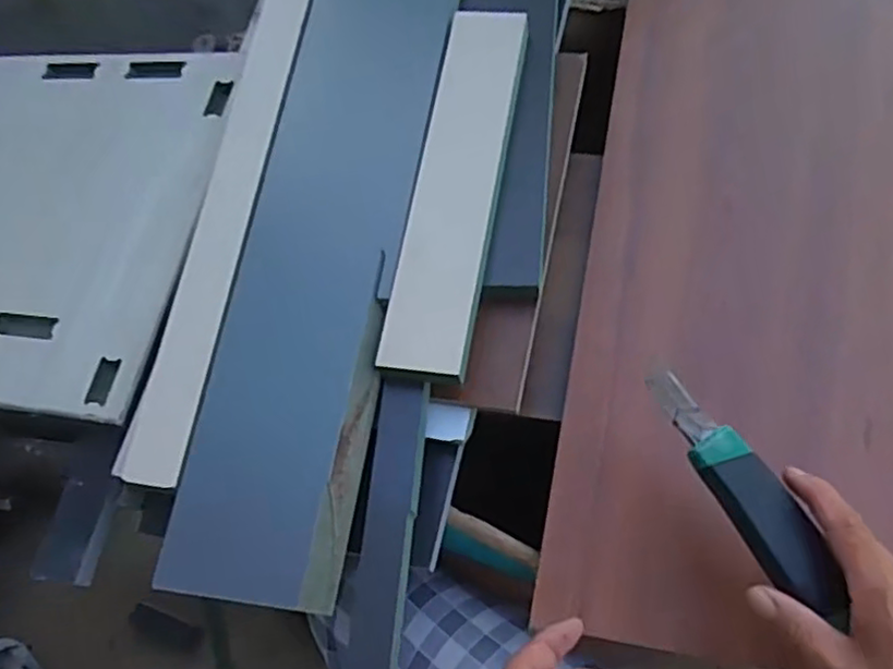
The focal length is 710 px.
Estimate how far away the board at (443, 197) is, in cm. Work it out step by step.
Edge pixels: (496, 11), (417, 375)
Physical size: about 23.1 cm
Size in pixels = sqrt((496 - 417)^2 + (375 - 11)^2) = 372 px
Distance from the camera = focal length * physical size / size in pixels = 710 * 23.1 / 372 = 44.1 cm
